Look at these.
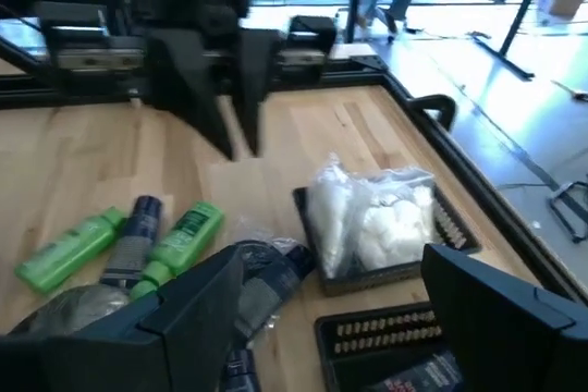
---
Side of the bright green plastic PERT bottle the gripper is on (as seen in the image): right
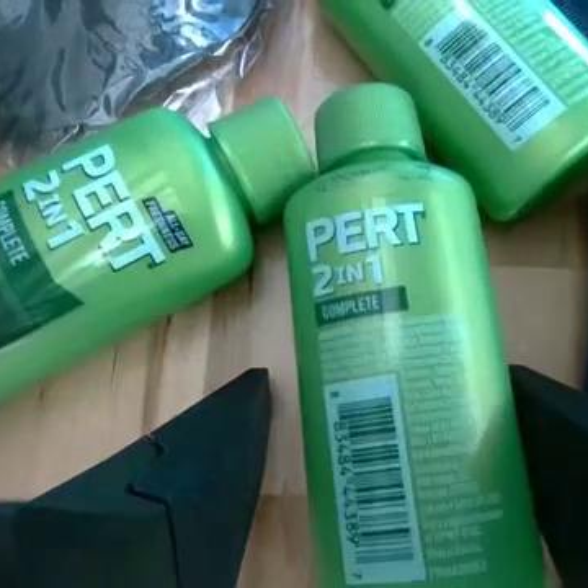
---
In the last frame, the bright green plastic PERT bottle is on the right.
